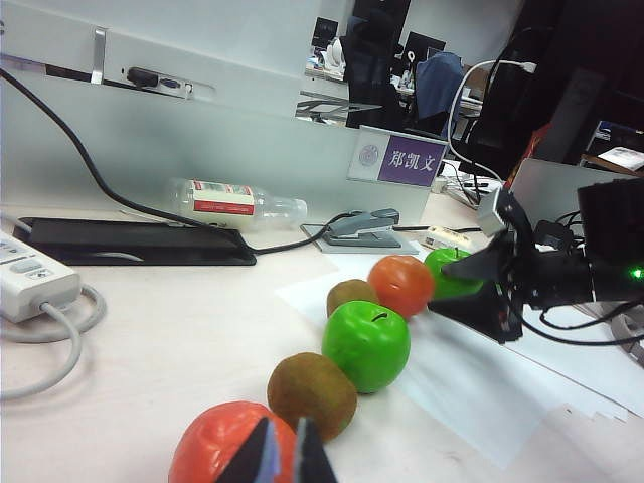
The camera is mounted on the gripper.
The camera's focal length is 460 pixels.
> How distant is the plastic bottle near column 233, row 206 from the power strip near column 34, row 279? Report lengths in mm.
About 281 millimetres, straight-line.
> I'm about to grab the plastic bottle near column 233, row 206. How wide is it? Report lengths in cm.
Looks like 6.1 centimetres.
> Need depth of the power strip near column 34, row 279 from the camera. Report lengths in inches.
The camera is 15.0 inches from the power strip near column 34, row 279.
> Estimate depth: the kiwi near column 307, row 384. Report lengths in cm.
Depth: 34.2 centimetres.
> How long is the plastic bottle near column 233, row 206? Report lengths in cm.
Approximately 19.9 centimetres.
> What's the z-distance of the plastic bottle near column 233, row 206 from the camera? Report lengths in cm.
The plastic bottle near column 233, row 206 sits about 62.5 centimetres away.
